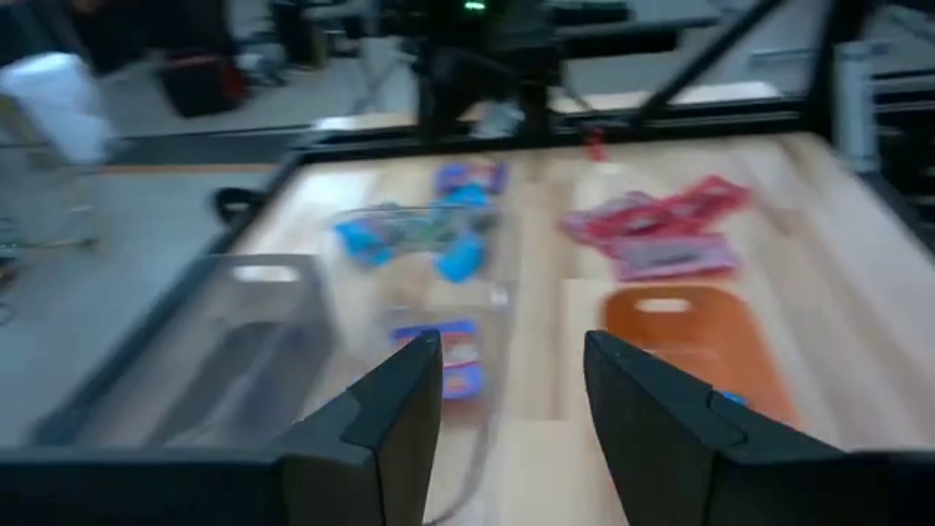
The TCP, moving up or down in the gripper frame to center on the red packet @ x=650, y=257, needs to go 9.1 cm down.
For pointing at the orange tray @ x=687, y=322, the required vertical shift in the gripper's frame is down.
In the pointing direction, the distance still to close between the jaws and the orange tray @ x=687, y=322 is 22.9 cm.
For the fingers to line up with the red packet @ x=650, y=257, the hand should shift 16.1 cm to the right.
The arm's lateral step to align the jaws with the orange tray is 15.4 cm to the right.
